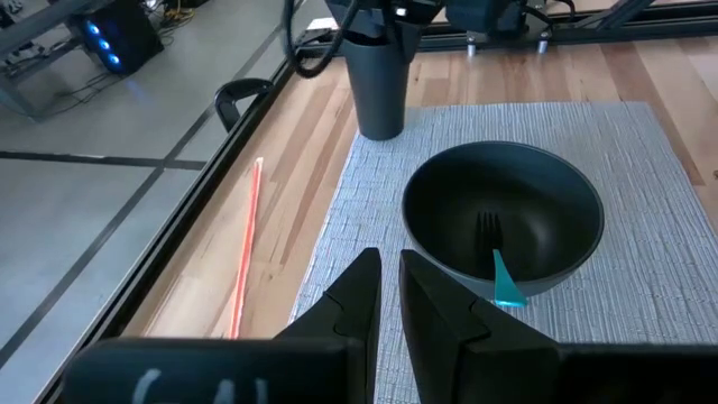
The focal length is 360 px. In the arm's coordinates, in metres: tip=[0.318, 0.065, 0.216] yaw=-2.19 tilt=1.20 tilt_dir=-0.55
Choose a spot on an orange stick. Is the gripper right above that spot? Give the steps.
Orange stick: pixel (244, 249)
Going straight down, the gripper lands: below the image
Offset right in the image: about -0.186 m
Offset up in the image: about 0.213 m
Image right, in the arm's axes = (cos(yaw), sin(yaw)) = (cos(-2.19), sin(-2.19)) = (-0.580, -0.814)
Image up, in the arm's axes = (-sin(yaw), cos(yaw)) = (0.814, -0.580)
Move = offset right * image right + offset up * image up = -0.186 * (-0.580, -0.814) + 0.213 * (0.814, -0.580) = (0.281, 0.028) m
Goal = tip + move = (0.318, 0.065) + (0.281, 0.028) = (0.599, 0.093) m
Distance to move = sqrt(0.281^2 + 0.028^2) = 0.282 m
Lined up (within 0.02 m)? 0.282 >= 0.02, so no
